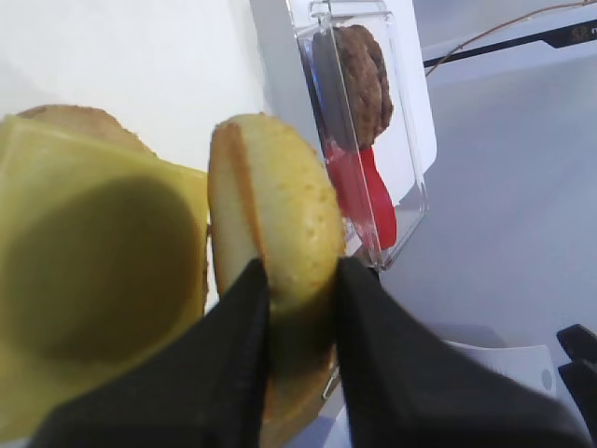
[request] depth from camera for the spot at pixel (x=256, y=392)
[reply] 0.089 metres
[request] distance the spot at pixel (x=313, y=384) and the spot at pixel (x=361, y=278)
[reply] 0.033 metres
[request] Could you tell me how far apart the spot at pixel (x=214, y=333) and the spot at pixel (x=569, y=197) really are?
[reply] 1.566 metres
